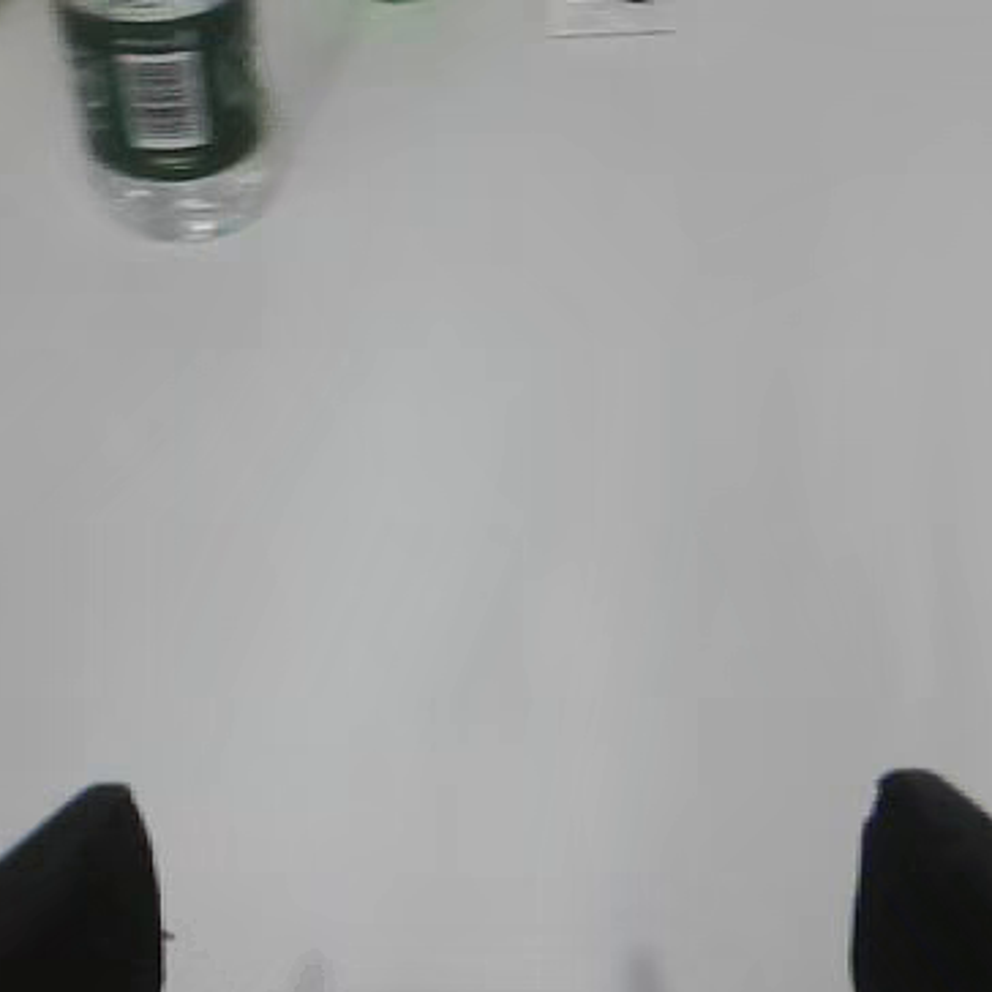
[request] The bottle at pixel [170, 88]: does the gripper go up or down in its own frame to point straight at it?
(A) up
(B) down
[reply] A
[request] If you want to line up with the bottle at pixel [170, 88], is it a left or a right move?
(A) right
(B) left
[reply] B
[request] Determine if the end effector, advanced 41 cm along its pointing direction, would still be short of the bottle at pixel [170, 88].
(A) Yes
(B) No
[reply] B
